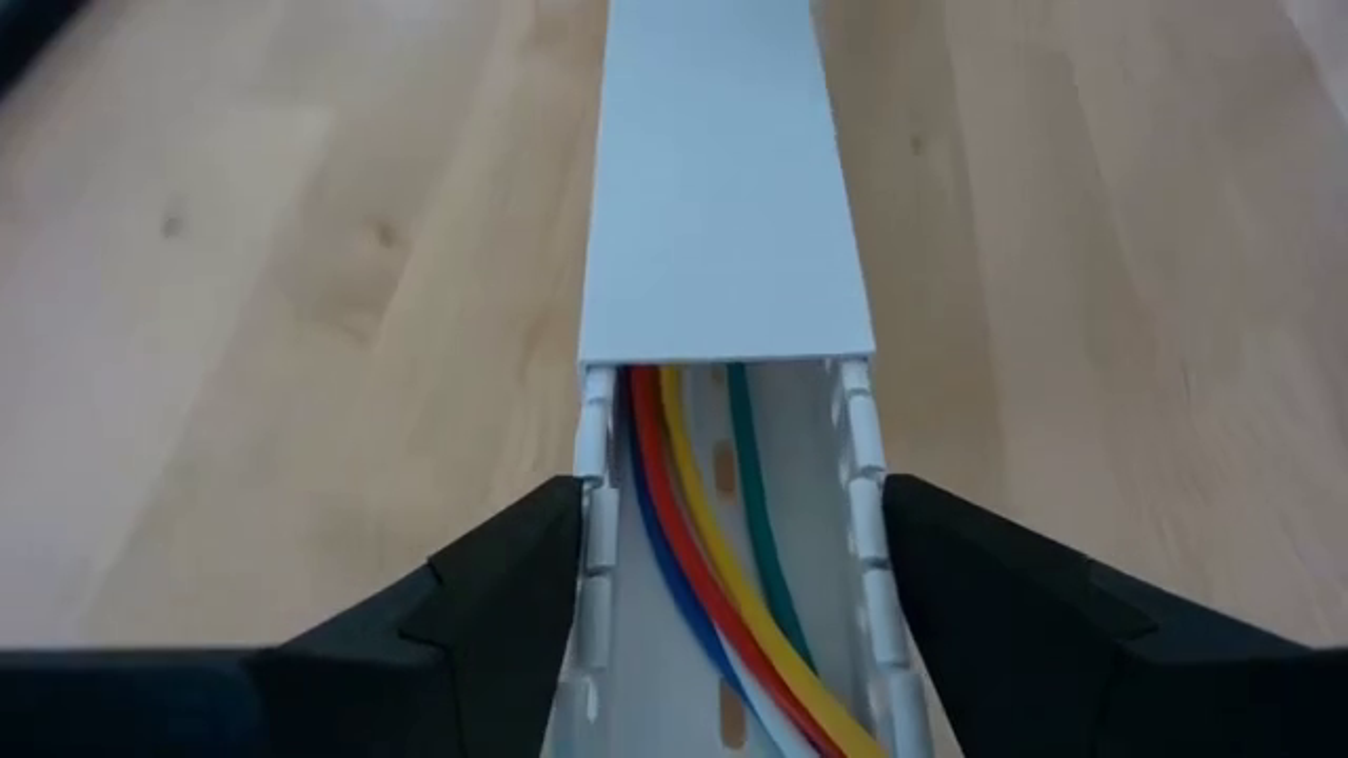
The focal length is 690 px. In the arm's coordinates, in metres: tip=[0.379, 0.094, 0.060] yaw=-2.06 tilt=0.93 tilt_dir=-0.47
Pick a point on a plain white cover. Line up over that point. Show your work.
Plain white cover: at (717, 192)
Going straight down, the gripper lands at: (735, 563)
Error right in the picture ~ -0.002 m
Error up in the picture ~ 0.055 m
Picture right, in the arm's axes = (cos(yaw), sin(yaw)) = (cos(-2.06), sin(-2.06)) = (-0.470, -0.883)
Picture up, in the arm's axes = (-sin(yaw), cos(yaw)) = (0.883, -0.470)
Move = error right * picture right + error up * picture up = -0.002 * (-0.470, -0.883) + 0.055 * (0.883, -0.470) = (0.050, -0.024) m
Target = tip + move = (0.379, 0.094) + (0.050, -0.024) = (0.429, 0.070) m
Distance to move = sqrt(0.050**2 + (-0.024)**2) = 0.055 m
Lined up before the move (within 0.02 m)? 0.055 >= 0.02, so no
